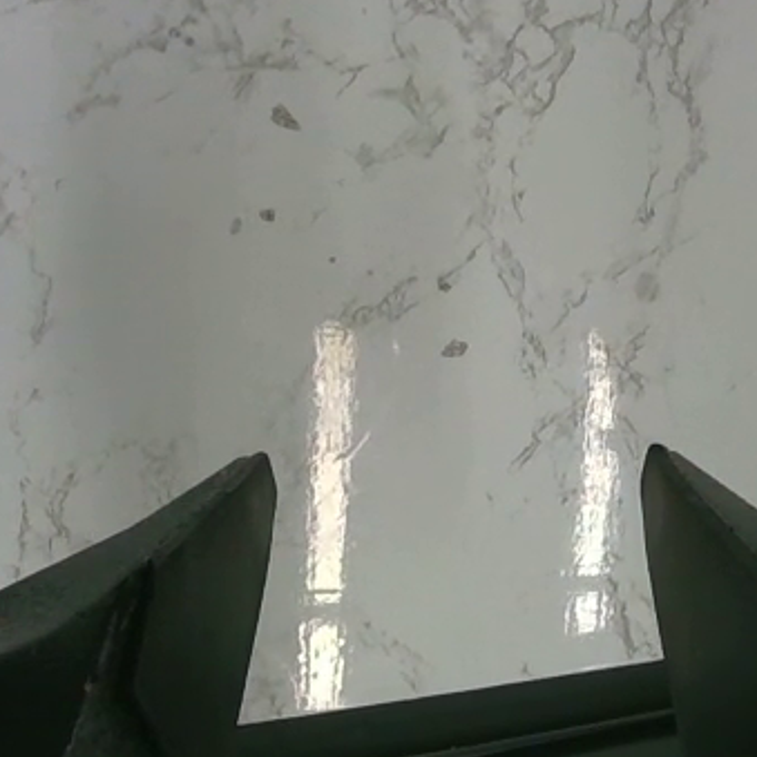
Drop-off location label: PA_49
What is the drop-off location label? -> PA_49
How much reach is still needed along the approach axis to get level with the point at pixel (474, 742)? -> About 29 mm
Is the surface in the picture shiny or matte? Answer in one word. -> Shiny
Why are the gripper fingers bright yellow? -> They aren't yellow; they're dark, nearly black.
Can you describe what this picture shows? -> Two dark gripper fingers reach over a glossy white marble-patterned surface with grey veins and bright streaks of reflected light.
